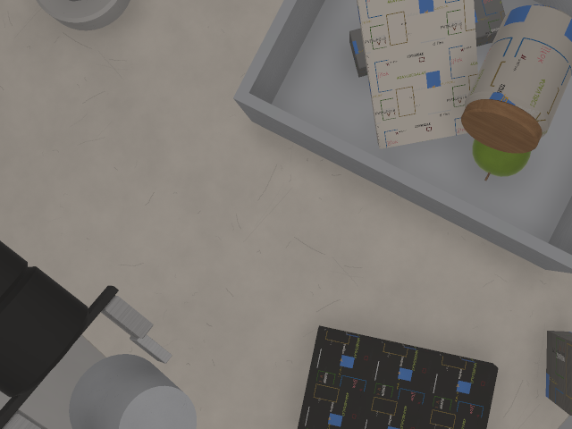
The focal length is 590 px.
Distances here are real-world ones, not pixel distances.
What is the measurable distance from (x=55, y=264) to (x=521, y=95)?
1.900 ft

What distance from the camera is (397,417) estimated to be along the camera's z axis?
2.221ft

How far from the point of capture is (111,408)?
42.3 cm

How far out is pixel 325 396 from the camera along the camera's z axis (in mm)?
687

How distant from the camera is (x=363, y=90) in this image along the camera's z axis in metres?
0.723

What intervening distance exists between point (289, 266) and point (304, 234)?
4.4 centimetres

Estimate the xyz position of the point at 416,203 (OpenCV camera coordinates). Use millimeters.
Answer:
(156, -13, 698)

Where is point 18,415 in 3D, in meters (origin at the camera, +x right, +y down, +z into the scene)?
(-0.179, 0.135, 0.409)

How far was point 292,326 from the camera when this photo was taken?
72.2cm

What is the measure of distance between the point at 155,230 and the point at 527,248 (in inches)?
17.25

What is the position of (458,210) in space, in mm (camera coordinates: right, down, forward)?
(175, -4, 590)

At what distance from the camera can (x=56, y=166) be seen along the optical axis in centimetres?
76.4

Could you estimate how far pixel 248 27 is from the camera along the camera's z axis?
746mm

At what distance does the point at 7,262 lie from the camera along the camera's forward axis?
401 millimetres

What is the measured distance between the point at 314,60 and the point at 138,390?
0.463 meters

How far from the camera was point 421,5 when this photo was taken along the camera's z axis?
1.982 feet
